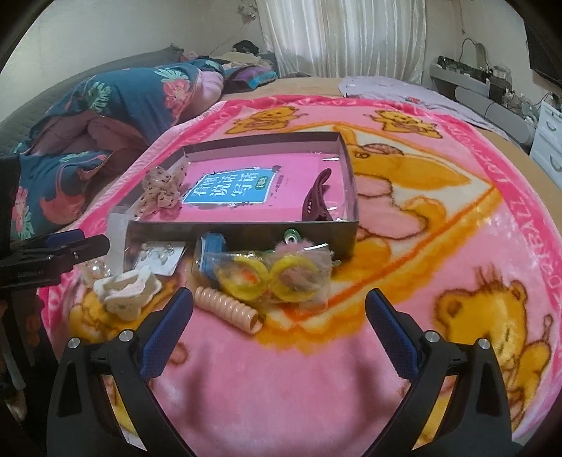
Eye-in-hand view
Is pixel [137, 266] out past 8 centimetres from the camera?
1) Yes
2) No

1

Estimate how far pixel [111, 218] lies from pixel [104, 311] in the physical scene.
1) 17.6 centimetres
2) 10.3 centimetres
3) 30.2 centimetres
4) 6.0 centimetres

2

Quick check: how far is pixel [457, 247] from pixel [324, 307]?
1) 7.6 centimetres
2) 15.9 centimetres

2

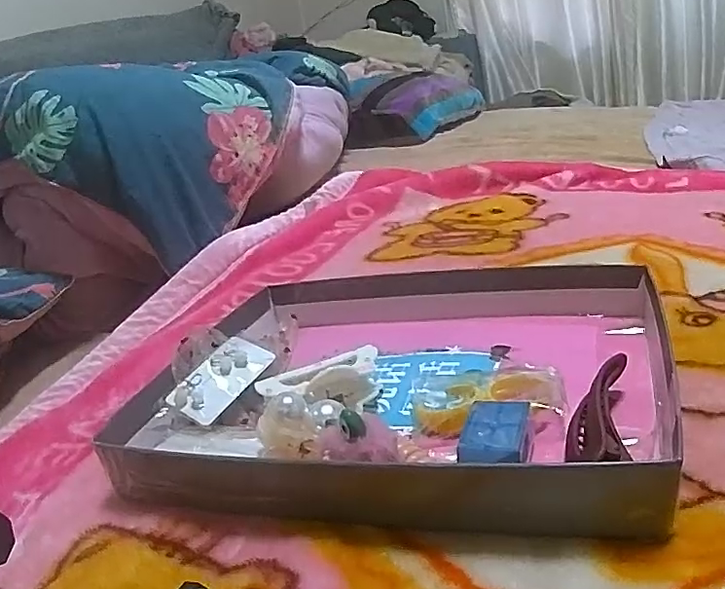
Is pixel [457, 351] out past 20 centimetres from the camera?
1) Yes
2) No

1

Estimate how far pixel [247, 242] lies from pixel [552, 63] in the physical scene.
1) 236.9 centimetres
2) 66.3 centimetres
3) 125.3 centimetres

1

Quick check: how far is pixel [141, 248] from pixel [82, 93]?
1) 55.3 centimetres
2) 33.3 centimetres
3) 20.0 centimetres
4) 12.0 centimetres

3

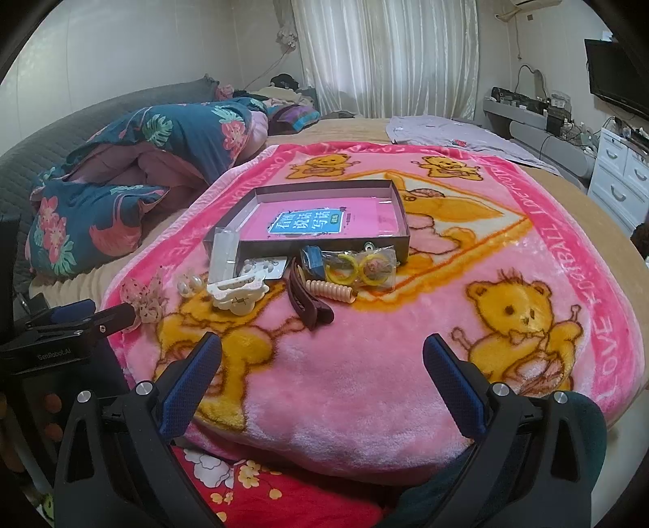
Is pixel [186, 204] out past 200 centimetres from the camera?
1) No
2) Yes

1

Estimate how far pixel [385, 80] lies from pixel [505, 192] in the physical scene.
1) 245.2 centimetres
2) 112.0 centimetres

1

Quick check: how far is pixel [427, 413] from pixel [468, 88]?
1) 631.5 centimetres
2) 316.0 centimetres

2

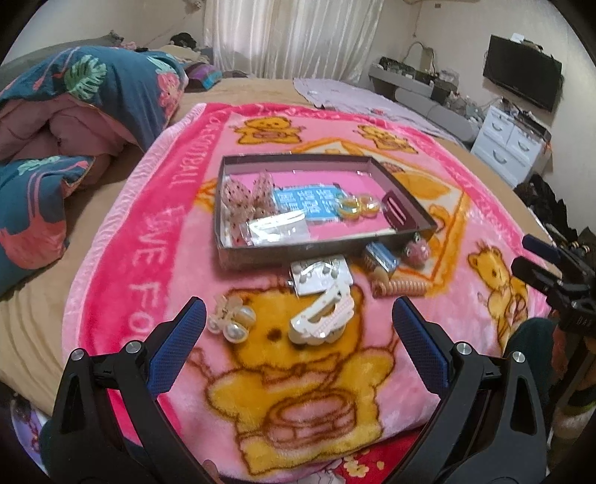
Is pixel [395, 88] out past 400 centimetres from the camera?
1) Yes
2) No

2

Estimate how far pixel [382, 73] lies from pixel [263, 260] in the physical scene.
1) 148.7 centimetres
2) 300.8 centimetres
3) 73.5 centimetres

2

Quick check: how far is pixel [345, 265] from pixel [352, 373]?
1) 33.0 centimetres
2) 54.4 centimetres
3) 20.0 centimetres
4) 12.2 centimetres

4

